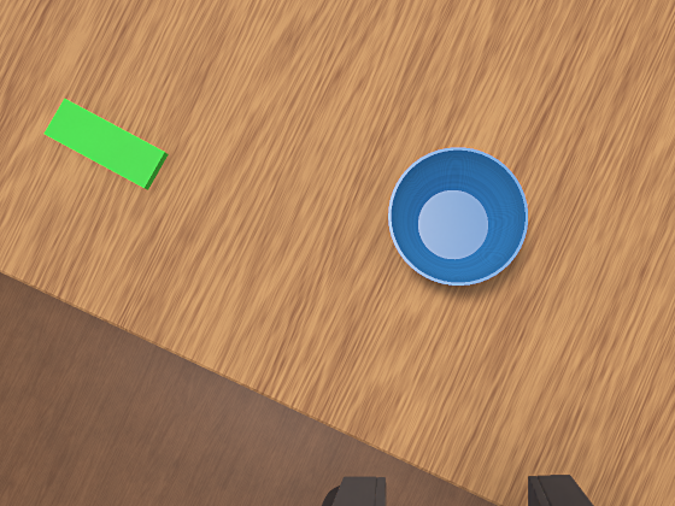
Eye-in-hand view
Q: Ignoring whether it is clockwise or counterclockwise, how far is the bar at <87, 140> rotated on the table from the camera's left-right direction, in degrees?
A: 29
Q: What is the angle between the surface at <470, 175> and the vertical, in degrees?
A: 25
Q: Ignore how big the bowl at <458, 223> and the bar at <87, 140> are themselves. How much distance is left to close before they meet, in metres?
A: 0.170
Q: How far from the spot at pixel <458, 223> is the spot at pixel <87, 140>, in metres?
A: 0.271
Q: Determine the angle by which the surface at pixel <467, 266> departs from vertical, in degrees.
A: 25
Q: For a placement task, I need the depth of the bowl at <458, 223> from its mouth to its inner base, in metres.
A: 0.042
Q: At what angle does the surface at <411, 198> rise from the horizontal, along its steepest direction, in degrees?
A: 65
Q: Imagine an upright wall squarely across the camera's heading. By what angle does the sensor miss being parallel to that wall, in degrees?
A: 83
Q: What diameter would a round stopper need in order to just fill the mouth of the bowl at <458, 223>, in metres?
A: 0.086
